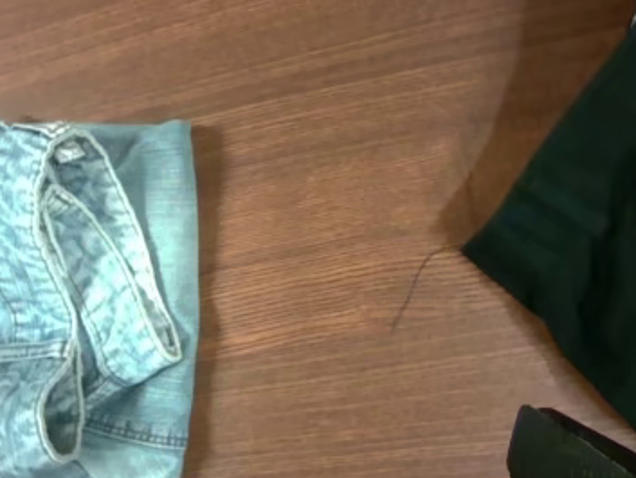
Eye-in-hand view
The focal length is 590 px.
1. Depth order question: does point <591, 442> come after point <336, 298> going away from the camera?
no
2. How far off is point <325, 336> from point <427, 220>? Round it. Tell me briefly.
The 3D distance between point <427, 220> and point <325, 336> comes to 4 inches.
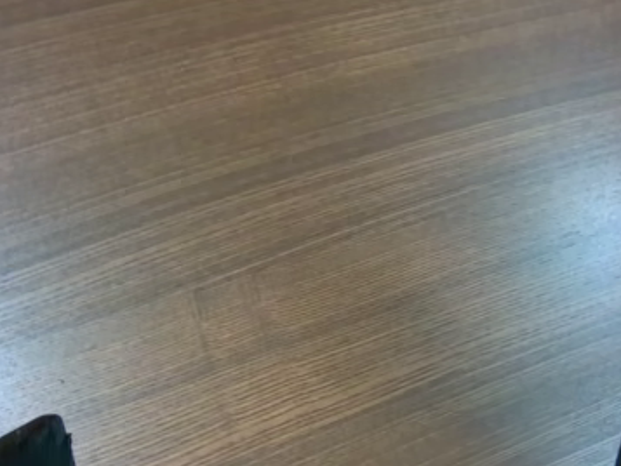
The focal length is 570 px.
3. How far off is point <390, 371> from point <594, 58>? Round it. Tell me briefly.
The 3D distance between point <594, 58> and point <390, 371> comes to 11 inches.
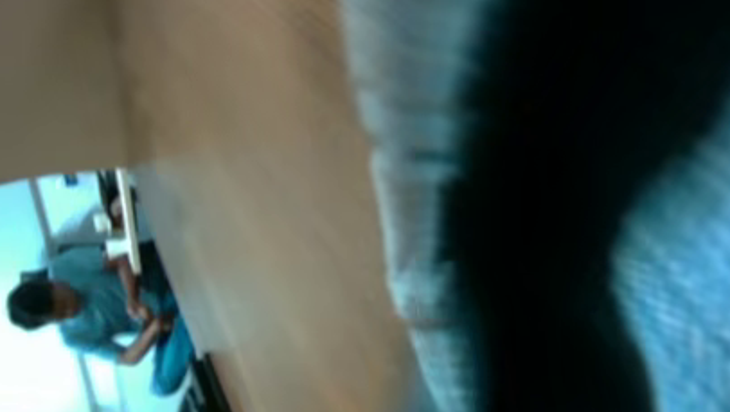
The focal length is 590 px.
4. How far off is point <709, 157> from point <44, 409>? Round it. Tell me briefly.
The 3D distance between point <44, 409> and point <709, 157> comes to 120 inches.
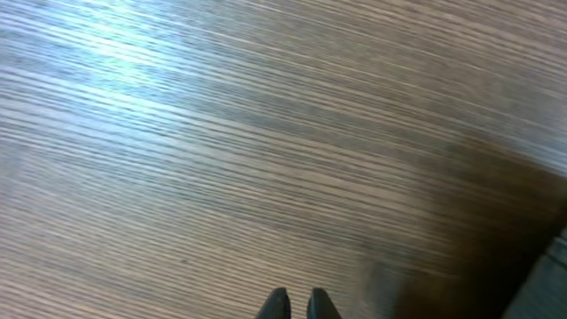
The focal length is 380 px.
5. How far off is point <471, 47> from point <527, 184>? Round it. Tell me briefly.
The 3D distance between point <527, 184> and point <471, 47> comes to 3 inches.
